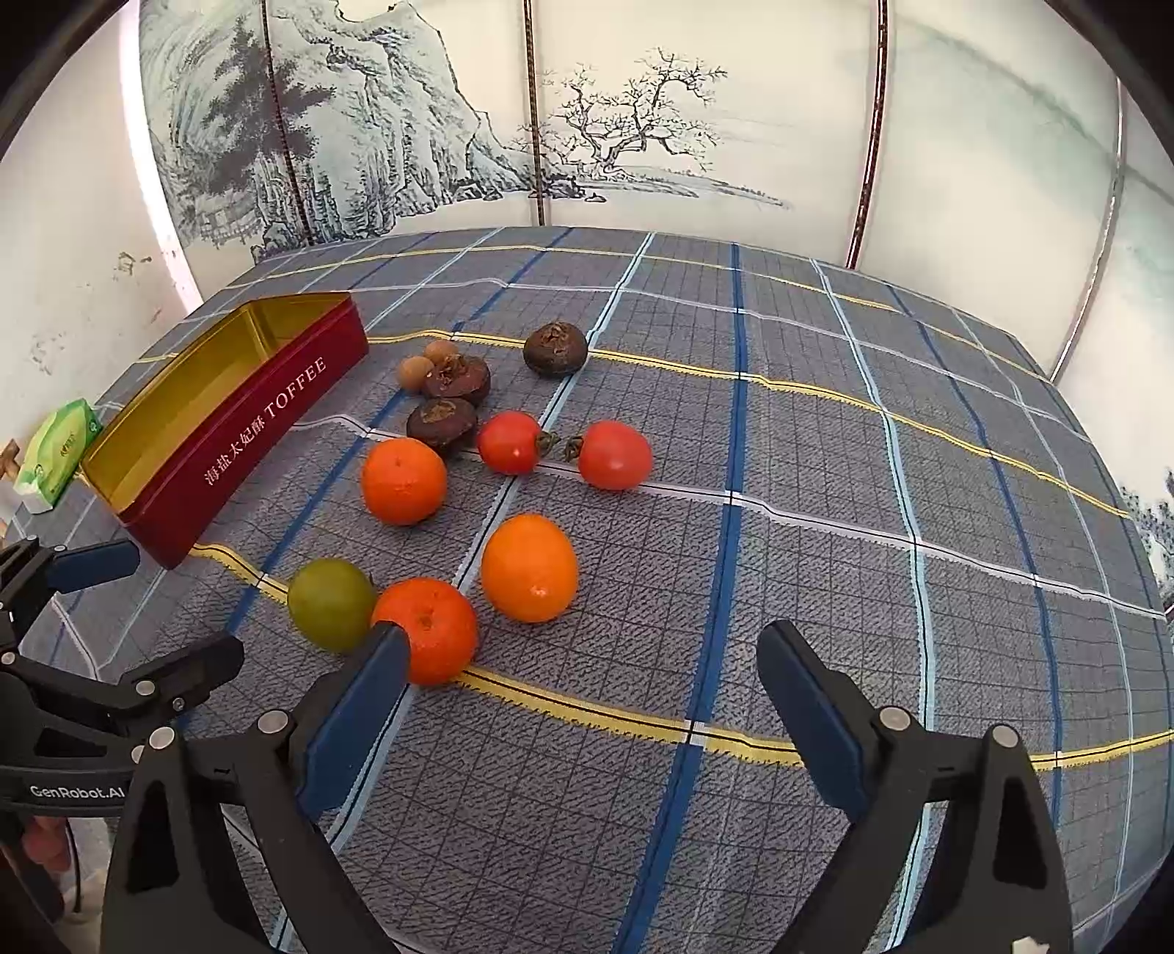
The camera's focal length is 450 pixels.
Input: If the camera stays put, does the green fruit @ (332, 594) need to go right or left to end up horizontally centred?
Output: Right.
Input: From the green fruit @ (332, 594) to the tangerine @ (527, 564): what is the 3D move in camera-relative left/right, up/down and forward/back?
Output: 7.3 centimetres right / 1.3 centimetres up / 1.0 centimetres forward.
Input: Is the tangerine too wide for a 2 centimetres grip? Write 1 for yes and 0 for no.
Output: 1
